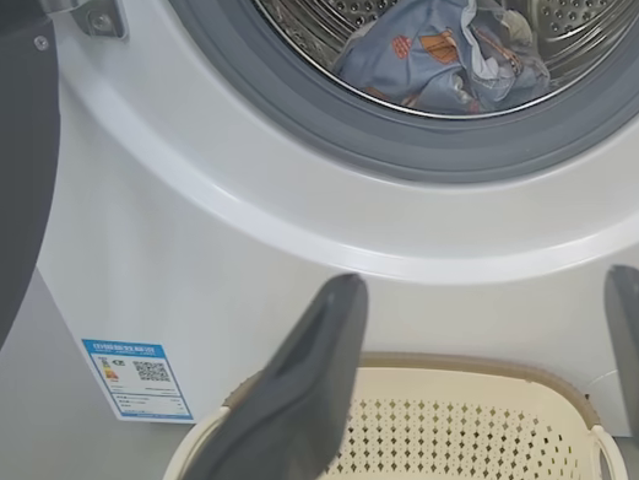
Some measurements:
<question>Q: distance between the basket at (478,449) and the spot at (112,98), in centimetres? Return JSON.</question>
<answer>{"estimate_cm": 37.5}</answer>
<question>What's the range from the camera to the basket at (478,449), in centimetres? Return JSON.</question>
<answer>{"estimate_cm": 50.1}</answer>
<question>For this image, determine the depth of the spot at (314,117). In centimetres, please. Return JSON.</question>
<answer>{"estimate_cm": 38.1}</answer>
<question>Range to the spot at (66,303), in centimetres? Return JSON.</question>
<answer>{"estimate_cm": 51.1}</answer>
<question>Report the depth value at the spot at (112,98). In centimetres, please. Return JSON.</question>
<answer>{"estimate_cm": 39.3}</answer>
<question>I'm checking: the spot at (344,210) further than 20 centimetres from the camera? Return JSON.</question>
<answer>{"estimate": true}</answer>
